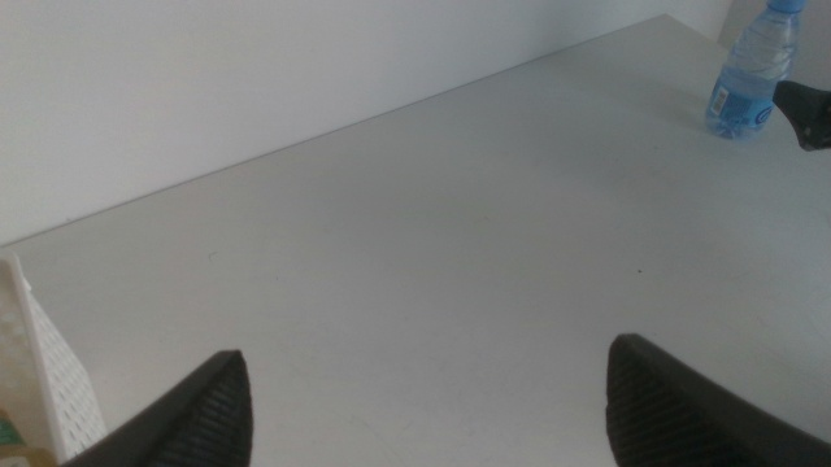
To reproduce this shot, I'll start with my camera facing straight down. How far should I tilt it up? 42°
